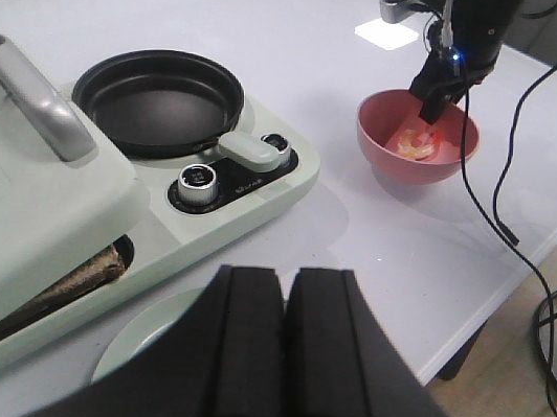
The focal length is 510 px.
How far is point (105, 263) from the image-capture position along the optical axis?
1.186 ft

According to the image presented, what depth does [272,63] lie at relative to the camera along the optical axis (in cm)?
73.1

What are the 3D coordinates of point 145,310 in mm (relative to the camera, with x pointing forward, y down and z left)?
(407, 80, 104)

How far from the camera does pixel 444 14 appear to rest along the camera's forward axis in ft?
1.519

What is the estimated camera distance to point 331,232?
1.690 feet

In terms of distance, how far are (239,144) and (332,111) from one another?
0.252 metres

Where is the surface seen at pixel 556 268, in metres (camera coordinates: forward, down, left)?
(1.595, 0.184, -0.861)

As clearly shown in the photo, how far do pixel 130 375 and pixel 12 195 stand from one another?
1.015 feet

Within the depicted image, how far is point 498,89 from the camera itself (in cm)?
74.4

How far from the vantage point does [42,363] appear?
0.394 meters

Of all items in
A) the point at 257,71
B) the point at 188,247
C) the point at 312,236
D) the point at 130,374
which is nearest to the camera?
the point at 130,374

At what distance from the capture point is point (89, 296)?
1.213 ft

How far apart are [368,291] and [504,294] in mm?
131

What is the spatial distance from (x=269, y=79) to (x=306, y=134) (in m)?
0.125

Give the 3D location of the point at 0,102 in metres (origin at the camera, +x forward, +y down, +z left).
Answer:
(0.399, -0.081, 0.213)

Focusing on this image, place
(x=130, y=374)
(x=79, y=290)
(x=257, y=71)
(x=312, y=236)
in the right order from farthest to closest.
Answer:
(x=257, y=71) > (x=312, y=236) > (x=79, y=290) > (x=130, y=374)

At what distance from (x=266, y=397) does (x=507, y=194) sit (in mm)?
573

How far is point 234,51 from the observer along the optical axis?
740 mm

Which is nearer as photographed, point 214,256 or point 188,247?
point 188,247

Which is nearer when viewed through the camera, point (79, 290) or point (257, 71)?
point (79, 290)

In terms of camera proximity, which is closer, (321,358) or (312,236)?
(321,358)

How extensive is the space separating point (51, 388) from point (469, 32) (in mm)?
459

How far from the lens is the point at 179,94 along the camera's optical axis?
21.87 inches
